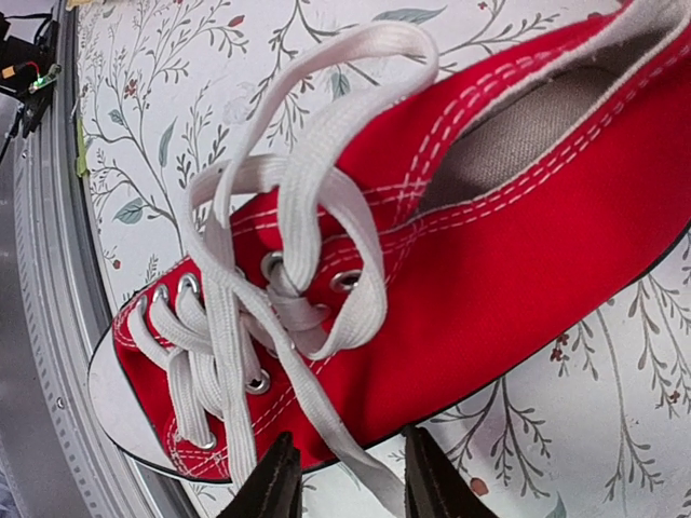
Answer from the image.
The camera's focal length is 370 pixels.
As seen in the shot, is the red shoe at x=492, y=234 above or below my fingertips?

above

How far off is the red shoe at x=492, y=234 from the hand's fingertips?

around 6.7 cm

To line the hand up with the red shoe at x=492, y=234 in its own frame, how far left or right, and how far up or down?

right 3.1 cm and up 5.8 cm

